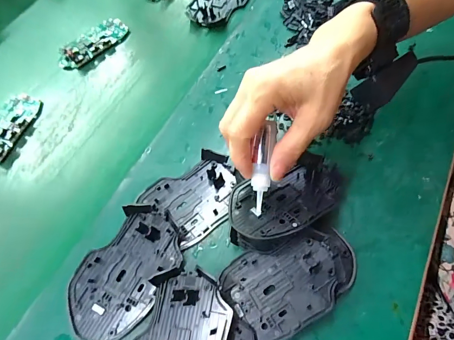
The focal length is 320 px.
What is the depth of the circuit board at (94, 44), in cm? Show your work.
Edge pixels: (59, 66), (125, 24)
Actual size ≈ 10.4 cm
Apparent size = √((125 - 59)² + (66 - 24)²) = 78 px
Depth = focal length × actual size / apparent size = 320 × 10.4 / 78 = 42.7 cm
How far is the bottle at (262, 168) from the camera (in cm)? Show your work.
Edge pixels: (268, 120), (255, 214)
Actual size ≈ 8.0 cm
Apparent size = √((268 - 255)² + (214 - 120)²) = 95 px
Depth = focal length × actual size / apparent size = 320 × 8.0 / 95 = 26.9 cm
